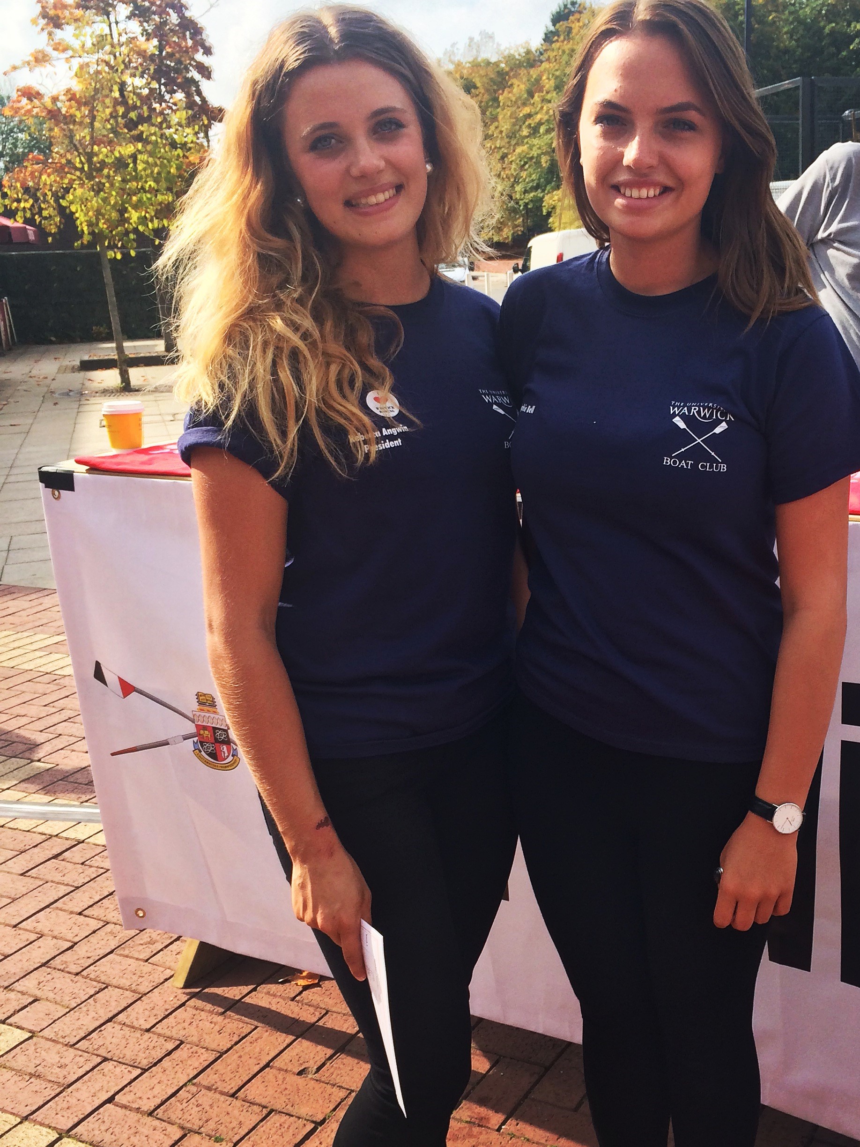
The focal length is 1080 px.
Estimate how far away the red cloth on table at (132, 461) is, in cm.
268.4
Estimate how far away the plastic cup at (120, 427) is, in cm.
303.7
